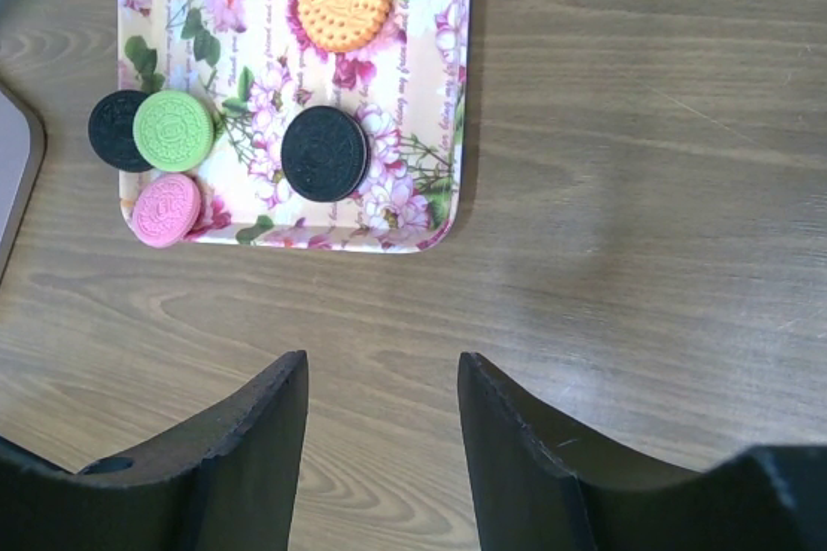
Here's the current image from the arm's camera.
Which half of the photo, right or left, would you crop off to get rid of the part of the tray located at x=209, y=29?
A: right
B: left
B
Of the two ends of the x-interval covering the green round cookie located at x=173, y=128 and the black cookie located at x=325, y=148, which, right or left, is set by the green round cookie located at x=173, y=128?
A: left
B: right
A
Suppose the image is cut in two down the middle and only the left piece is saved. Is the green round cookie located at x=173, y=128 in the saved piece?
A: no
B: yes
B
